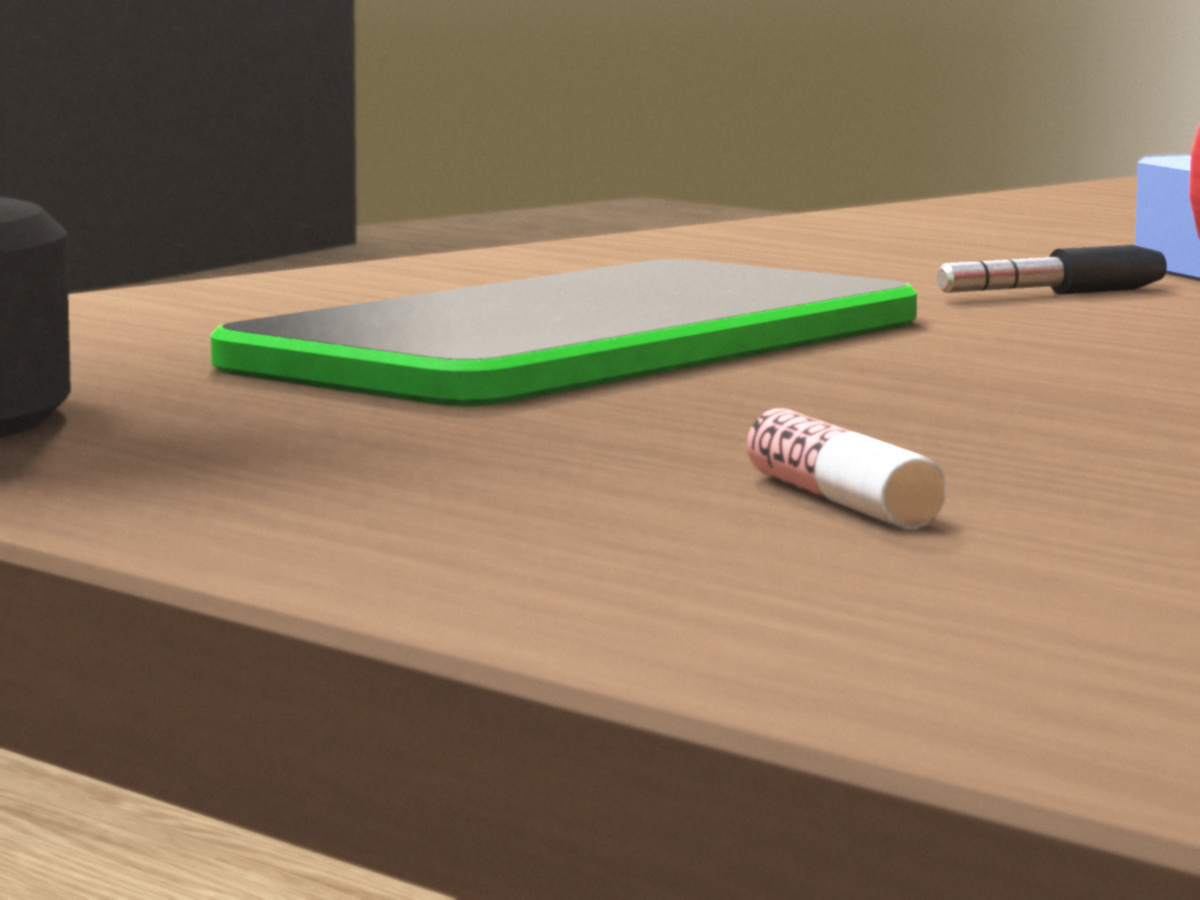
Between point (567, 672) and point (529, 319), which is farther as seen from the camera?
point (529, 319)

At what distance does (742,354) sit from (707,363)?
0.033 feet

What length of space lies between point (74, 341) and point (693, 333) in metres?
0.124

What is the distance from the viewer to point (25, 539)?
0.449 m

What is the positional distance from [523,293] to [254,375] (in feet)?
0.247

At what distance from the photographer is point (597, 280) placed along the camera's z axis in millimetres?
664

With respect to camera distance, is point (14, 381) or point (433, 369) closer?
point (14, 381)

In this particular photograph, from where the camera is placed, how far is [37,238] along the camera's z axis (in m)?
0.528

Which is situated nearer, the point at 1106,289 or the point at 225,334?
the point at 225,334

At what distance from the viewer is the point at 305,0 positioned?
578.2 centimetres

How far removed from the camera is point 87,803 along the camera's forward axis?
8.030 feet

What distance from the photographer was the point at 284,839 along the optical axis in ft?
1.348

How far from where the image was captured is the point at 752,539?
17.78 inches

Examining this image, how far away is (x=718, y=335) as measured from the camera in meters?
0.607

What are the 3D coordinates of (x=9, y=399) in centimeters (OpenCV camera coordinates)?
(-9.5, -0.8, 52.2)

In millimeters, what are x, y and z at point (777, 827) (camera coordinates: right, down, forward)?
(19, 41, 348)

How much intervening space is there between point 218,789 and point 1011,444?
166 millimetres
